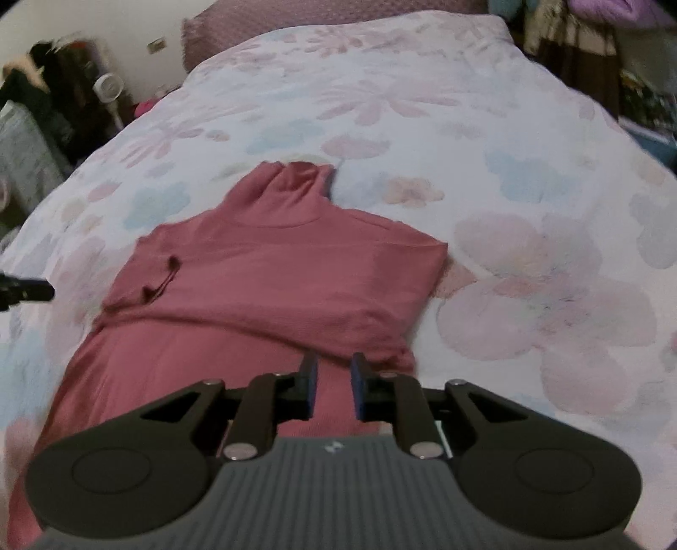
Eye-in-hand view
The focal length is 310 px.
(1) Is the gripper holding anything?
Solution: No, it's empty.
(2) Which of the flowered bedspread seen at x=528, y=211 and the fan seen at x=108, y=86 is at the front, depth-wise?
Solution: The flowered bedspread.
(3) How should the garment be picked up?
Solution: Pinch a fabric edge and lift gently.
(4) How far off is pixel x=509, y=50 from the pink headboard seen at x=295, y=16?
Solution: 46.1 inches.
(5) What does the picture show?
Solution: A black gripper is over a bed with a pale floral cover, where a partly folded dusty-red garment lies, with clothes and other items in the background.
